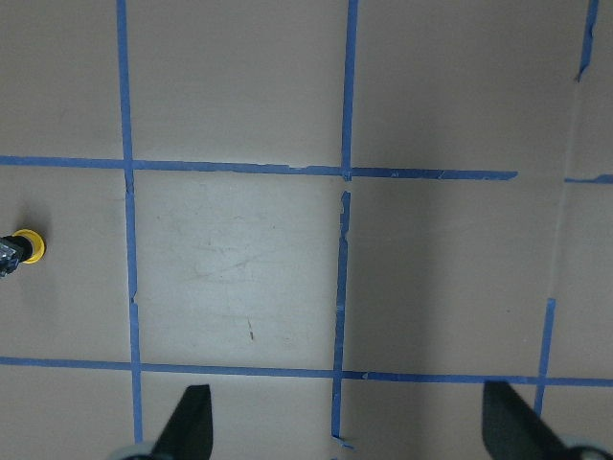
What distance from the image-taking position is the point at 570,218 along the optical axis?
0.490m

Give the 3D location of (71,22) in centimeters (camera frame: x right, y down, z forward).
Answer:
(-24.9, -21.3, 45.8)

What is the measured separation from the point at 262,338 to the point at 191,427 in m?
0.419

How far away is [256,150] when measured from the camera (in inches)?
18.98

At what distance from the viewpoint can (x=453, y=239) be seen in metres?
0.497

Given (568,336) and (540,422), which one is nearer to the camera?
(540,422)

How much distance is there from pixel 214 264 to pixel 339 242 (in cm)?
14.4

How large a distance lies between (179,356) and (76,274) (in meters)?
0.152

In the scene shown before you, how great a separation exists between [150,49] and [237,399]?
0.406 m

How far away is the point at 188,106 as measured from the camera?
474 millimetres

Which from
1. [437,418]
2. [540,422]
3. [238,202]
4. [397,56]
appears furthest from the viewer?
[437,418]

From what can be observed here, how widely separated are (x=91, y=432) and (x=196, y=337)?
19.0 cm

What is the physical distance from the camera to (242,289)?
51.4 centimetres

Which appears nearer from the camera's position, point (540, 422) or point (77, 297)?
point (540, 422)

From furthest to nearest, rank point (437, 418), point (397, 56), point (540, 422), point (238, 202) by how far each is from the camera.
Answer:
point (437, 418), point (238, 202), point (397, 56), point (540, 422)

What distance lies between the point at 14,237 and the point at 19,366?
16.8cm

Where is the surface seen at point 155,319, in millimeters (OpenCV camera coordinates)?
(-185, 105, 523)

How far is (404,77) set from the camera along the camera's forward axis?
0.463 m

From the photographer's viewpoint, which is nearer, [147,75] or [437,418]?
[147,75]

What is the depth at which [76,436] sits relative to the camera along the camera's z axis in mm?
557

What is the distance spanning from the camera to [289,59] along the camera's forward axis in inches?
18.18

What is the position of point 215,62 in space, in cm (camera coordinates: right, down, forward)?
(-10.3, -17.3, 46.4)

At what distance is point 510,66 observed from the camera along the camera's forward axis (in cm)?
45.8
